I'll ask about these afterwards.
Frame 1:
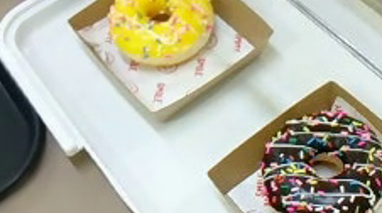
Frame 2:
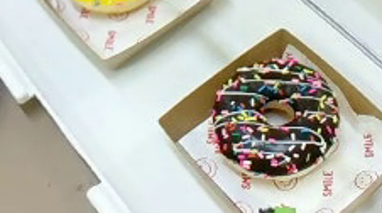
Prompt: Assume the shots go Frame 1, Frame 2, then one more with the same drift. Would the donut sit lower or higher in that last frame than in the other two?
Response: Higher.

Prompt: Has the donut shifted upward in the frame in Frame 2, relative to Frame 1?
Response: Yes.

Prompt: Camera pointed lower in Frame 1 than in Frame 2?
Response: No.

